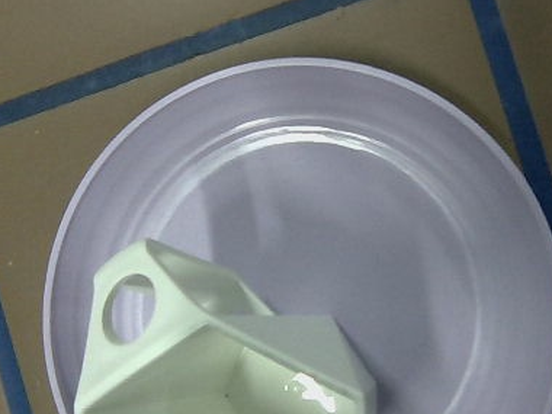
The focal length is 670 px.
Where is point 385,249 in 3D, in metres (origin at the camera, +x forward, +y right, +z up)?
(0.291, 0.048, -0.018)

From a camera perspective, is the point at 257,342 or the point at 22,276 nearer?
the point at 257,342

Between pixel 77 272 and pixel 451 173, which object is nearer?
pixel 451 173

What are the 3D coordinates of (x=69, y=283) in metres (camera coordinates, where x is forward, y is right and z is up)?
(0.304, -0.090, -0.034)

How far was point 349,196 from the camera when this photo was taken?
29.4 centimetres

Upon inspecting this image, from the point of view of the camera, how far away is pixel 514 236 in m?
0.270

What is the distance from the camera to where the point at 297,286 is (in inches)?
11.77

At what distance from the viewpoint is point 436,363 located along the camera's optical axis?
0.284 metres

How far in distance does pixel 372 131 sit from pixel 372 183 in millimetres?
23

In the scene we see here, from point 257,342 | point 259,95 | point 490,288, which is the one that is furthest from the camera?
point 259,95

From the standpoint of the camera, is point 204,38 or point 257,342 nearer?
point 257,342

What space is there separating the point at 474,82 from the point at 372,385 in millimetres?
138

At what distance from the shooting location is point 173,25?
31.4 centimetres

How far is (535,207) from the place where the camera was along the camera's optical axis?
0.874 ft

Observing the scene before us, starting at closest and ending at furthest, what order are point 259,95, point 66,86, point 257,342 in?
point 257,342, point 259,95, point 66,86

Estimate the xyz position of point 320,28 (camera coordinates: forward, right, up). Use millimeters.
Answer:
(300, 20, 80)

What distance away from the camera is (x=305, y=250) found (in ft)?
0.978

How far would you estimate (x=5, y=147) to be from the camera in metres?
0.331

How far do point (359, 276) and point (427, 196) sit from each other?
0.046m

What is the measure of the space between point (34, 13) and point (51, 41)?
0.052 ft

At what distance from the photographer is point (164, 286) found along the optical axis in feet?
0.703

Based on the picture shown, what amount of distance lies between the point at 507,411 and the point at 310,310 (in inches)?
3.69

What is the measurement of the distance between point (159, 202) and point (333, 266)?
83 millimetres
